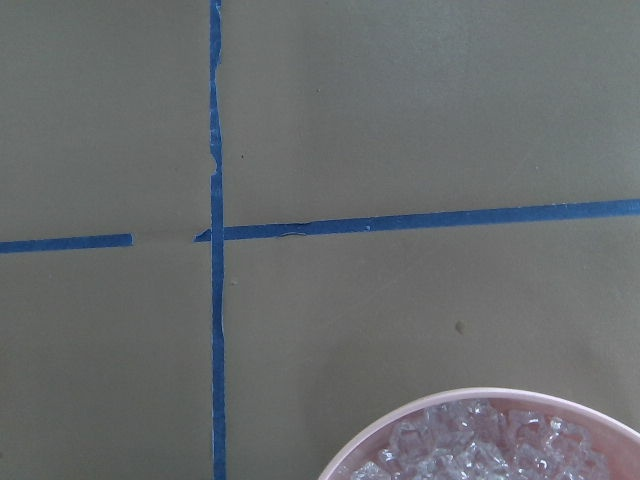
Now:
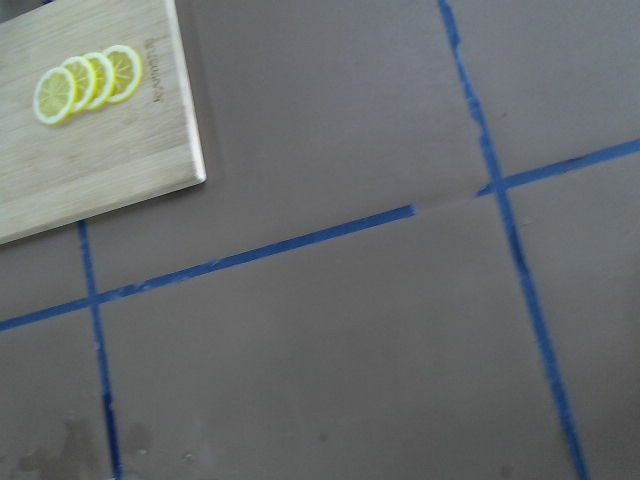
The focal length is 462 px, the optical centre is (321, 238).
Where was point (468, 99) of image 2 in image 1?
[211, 130]
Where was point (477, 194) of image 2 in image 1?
[196, 239]
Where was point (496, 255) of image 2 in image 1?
[197, 310]
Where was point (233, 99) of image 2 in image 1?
out of view
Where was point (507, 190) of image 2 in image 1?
[225, 242]
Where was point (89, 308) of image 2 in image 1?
out of view
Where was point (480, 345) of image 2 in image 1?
[159, 402]
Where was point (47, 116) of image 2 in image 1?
out of view
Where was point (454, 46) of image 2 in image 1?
[213, 66]
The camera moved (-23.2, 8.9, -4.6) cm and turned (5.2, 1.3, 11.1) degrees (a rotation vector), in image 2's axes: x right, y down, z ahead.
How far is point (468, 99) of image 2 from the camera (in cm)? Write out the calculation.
Same point in image 1: (211, 130)
Lens distortion: small
With the camera's turn undone = (211, 130) rotated by (-5.2, -1.3, -11.1) degrees = (187, 196)
Disparity in x = 187 - 468 = -281 px
Pixels from centre = 187 - 321 = -134 px
Depth = (focal length · move right - pixels from centre · move ahead) / disparity = (462 · (-23.2) - (-134) · (-4.6)) / (-281) = (-10718.4 - 616.4) / (-281) = -11334.8 / (-281) = 40.3 cm
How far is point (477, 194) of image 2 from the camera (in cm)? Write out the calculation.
Same point in image 1: (196, 239)
Lens distortion: small
With the camera's turn undone = (196, 239) rotated by (-5.2, -1.3, -11.1) degrees = (191, 306)
Disparity in x = 191 - 477 = -286 px
Pixels from centre = 191 - 321 = -130 px
Depth = (focal length · move right - pixels from centre · move ahead) / disparity = (462 · (-23.2) - (-130) · (-4.6)) / (-286) = (-10718.4 - 598) / (-286) = -11316.4 / (-286) = 39.6 cm
